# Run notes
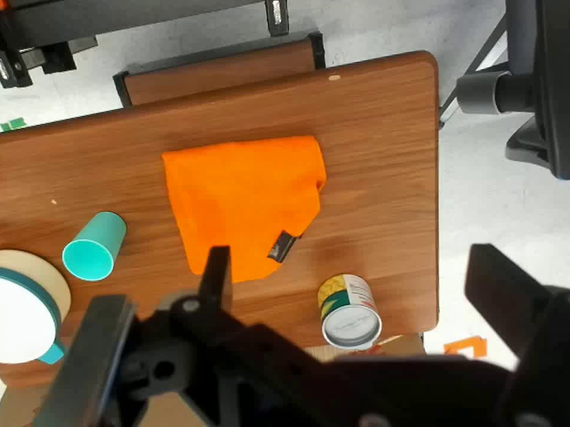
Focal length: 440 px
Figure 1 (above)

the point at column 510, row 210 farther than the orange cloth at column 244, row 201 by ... 91 centimetres
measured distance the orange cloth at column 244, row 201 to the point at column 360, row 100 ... 16 centimetres
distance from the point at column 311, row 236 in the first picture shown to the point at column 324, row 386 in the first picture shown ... 42 centimetres
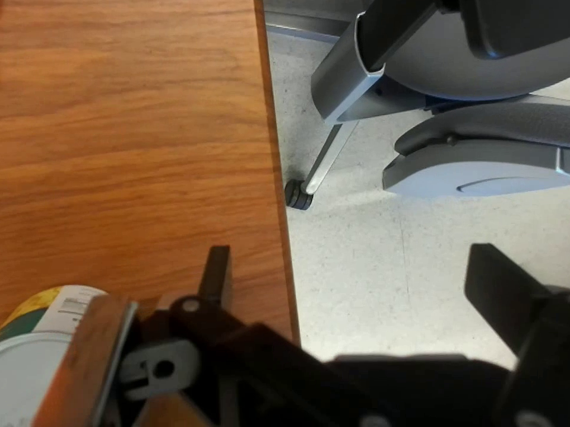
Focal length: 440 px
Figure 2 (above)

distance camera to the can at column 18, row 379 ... 16 centimetres
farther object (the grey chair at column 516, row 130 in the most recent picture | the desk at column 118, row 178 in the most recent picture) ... The grey chair
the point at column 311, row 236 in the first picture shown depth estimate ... 50 centimetres
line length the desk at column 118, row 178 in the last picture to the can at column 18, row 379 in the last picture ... 9 centimetres
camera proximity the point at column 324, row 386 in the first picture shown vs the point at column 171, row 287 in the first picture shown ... The point at column 324, row 386 in the first picture shown
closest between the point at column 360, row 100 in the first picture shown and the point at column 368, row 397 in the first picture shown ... The point at column 368, row 397 in the first picture shown
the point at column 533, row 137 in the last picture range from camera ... 33 centimetres
